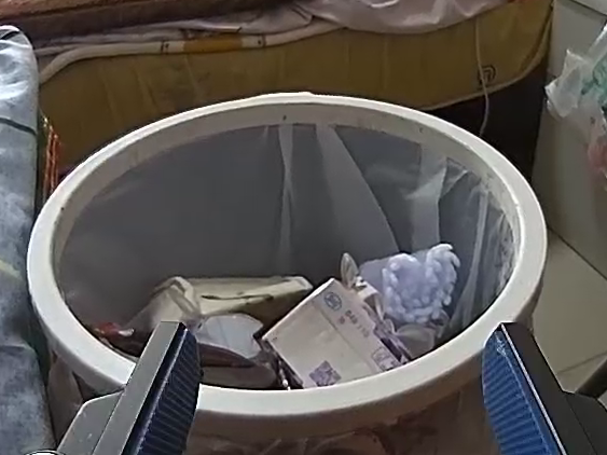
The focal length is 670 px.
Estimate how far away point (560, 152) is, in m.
1.04
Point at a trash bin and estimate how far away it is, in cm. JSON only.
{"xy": [135, 204], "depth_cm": 35.8}
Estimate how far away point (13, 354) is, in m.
0.23
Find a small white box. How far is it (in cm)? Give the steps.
Pixel: (334, 328)
Edges: (298, 378), (372, 314)
Apparent span = sqrt((372 - 298)^2 + (378 - 314)^2) = 98 px
Actual span ≈ 3.7 cm
Distance from the camera = focal length * actual span / apparent span = 670 * 3.7 / 98 = 25.3 cm
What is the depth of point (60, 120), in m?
0.82
